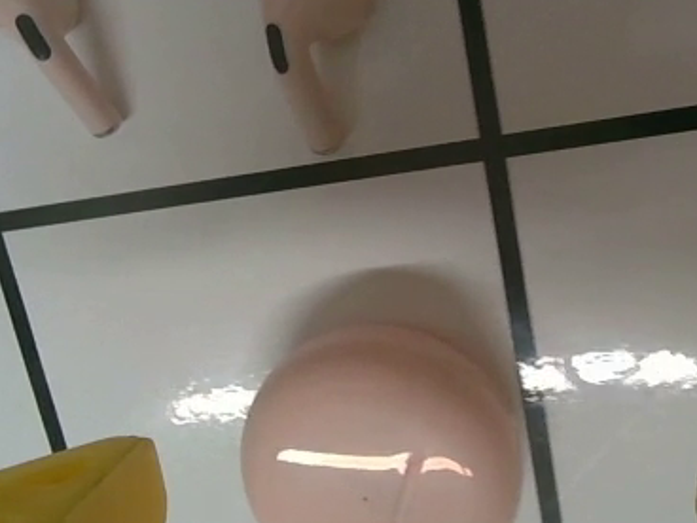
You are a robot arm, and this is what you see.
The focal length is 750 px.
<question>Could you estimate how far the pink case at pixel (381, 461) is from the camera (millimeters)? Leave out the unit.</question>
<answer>128</answer>
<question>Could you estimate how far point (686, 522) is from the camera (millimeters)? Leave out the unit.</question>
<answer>136</answer>
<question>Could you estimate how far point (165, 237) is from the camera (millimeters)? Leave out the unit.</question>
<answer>144</answer>
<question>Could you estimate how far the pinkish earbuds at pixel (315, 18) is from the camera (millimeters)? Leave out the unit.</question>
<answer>117</answer>
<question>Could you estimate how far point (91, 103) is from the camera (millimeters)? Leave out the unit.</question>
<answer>133</answer>
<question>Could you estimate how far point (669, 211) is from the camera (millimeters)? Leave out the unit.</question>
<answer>120</answer>
